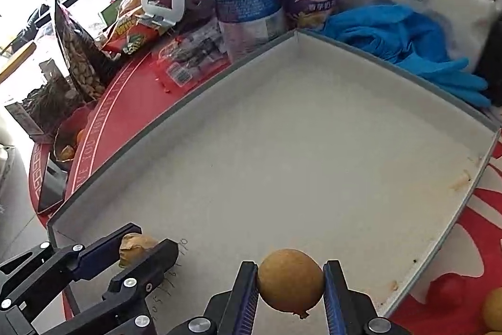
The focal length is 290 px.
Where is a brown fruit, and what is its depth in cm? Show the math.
Location: (291, 282)
Edge pixels: (262, 261), (317, 302)
Size in pixels = √((317 - 262)² + (302 - 261)²) = 69 px
Physical size ≈ 2.6 cm
Depth = focal length · physical size / size in pixels = 290 · 2.6 / 69 = 10.9 cm
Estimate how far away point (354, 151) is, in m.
0.210
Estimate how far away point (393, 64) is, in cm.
20.9
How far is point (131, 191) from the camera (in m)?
0.216
